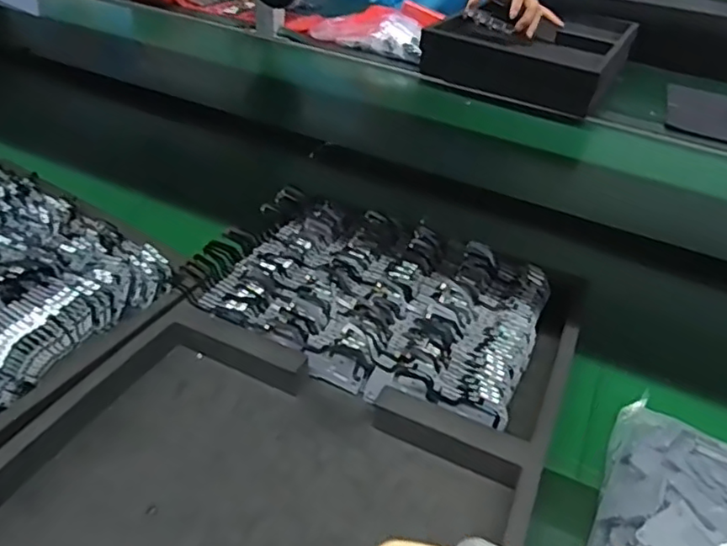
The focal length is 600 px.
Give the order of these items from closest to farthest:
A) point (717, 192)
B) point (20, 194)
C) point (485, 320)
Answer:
point (485, 320) < point (20, 194) < point (717, 192)

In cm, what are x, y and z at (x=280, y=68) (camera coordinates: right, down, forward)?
(-16.0, -39.8, 115.4)

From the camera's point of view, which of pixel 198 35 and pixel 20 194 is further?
pixel 198 35

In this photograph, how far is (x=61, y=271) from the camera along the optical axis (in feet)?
1.678

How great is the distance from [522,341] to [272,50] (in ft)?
2.881

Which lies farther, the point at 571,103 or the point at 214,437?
the point at 571,103

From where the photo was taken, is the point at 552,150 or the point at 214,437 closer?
the point at 214,437

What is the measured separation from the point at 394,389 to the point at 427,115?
72.6 cm

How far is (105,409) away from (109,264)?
12.9 centimetres

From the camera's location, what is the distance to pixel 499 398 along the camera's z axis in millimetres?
419

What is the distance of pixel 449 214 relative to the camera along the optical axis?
39.90 inches

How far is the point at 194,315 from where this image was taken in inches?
18.88

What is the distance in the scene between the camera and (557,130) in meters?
0.930

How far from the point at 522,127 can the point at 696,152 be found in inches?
10.37

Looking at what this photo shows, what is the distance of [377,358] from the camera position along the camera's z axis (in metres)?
0.445

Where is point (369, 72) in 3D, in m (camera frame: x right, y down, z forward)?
(0.013, -0.377, 1.104)

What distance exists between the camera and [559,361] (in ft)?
1.528

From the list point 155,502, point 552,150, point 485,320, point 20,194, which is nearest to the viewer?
point 155,502

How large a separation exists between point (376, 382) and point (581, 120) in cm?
65.0

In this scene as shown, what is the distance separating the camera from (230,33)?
1.138 m

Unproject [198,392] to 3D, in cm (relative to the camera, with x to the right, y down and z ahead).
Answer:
(-11.7, 8.4, 45.2)

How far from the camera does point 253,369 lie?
0.467 m

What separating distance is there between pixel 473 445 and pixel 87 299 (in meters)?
0.313
